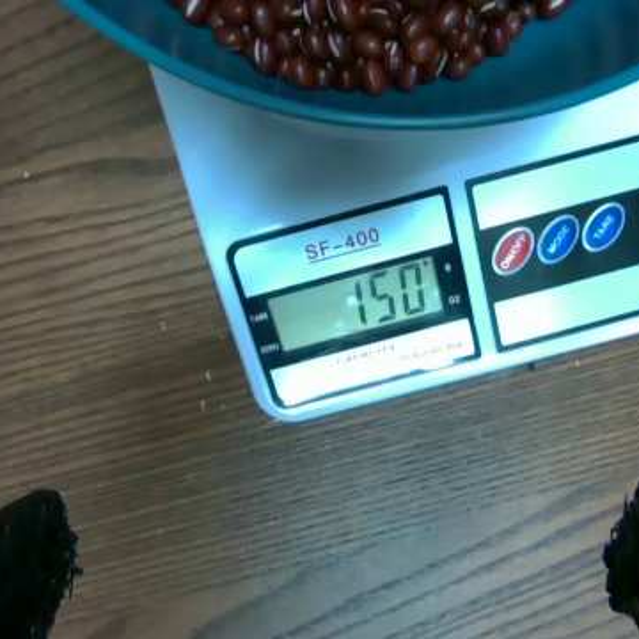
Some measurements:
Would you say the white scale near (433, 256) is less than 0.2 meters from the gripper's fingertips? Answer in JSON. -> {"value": true}
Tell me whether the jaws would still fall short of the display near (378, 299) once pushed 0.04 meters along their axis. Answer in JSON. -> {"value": true}
